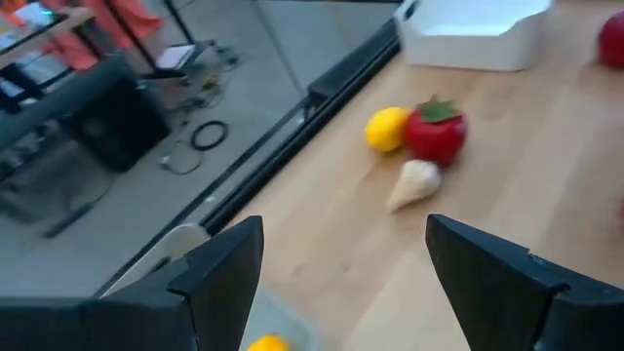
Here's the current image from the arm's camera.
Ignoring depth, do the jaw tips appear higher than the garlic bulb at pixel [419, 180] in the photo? No.
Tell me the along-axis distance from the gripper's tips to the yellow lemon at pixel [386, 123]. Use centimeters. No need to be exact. Roughly 28 cm.
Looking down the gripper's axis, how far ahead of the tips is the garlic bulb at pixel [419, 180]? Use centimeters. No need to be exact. About 21 cm, forward only.
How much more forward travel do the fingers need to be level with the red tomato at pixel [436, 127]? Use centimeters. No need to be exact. 24 cm in the pointing direction.
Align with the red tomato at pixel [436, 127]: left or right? Going by the photo, right.
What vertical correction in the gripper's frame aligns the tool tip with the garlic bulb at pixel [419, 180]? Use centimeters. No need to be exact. Move the gripper 6 cm down.
